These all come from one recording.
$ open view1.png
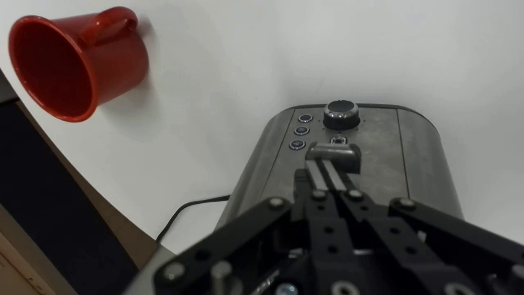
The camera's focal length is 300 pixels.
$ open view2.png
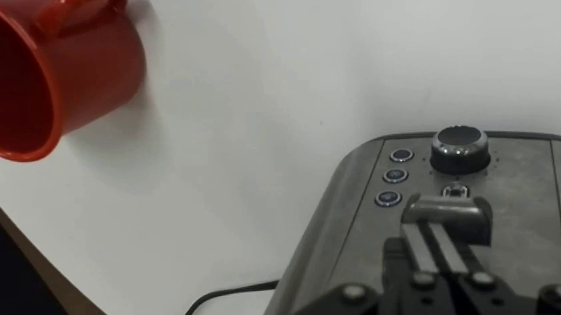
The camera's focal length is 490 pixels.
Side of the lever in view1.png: right.
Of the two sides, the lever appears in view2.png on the right.
